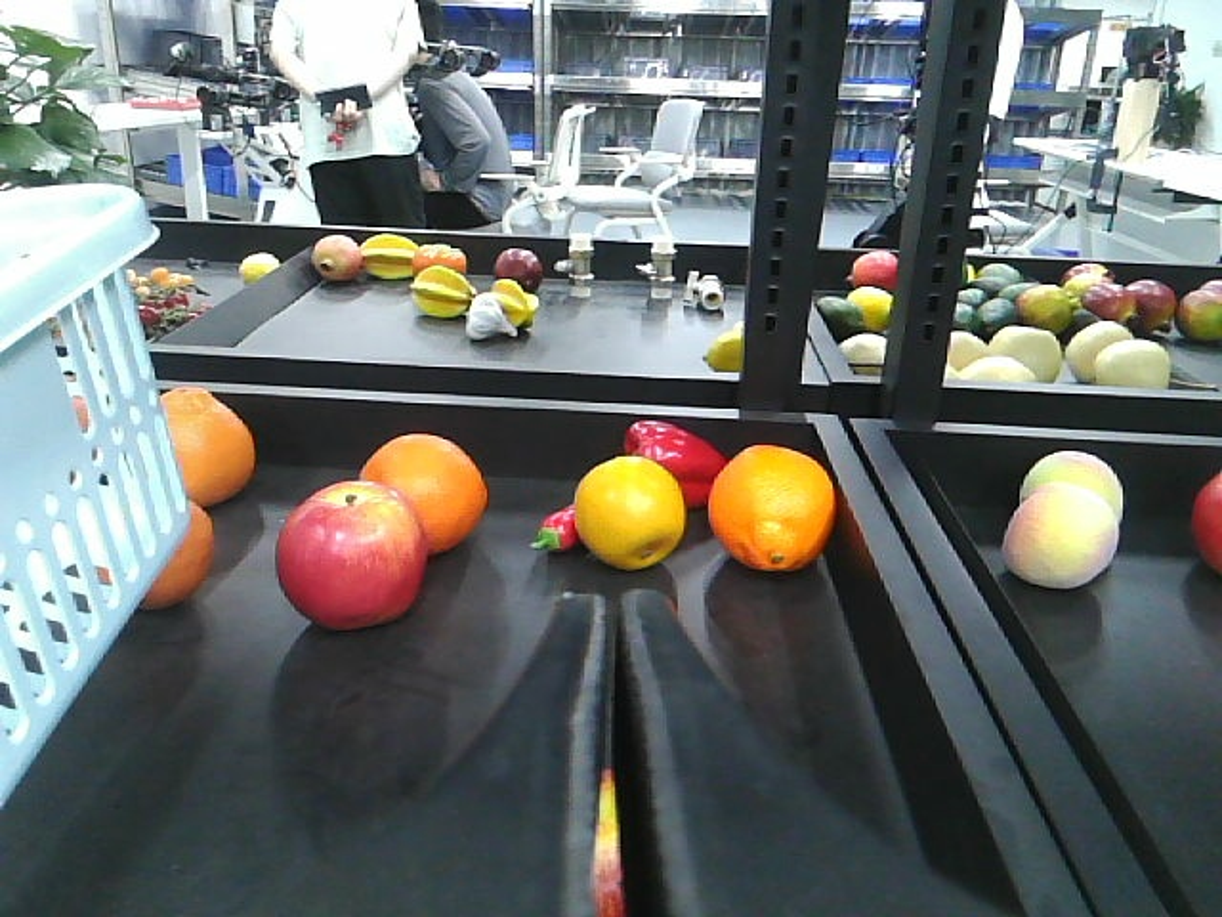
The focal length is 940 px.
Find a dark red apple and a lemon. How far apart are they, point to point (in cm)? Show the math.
Dark red apple: at (520, 266), depth ≈ 146.0 cm
Lemon: at (631, 501), depth ≈ 67.5 cm
Offset across the image ≈ 34.0 cm
Depth offset = 146.0 - 67.5 = 78.5 cm
Total distance = √(offset across the image² + depth offset²) = √(34.0² + 78.5²) = 85.5 cm
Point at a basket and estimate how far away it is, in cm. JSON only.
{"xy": [90, 488], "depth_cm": 36.3}
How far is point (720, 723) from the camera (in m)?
0.086
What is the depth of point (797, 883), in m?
0.061
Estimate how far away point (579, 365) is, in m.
1.177
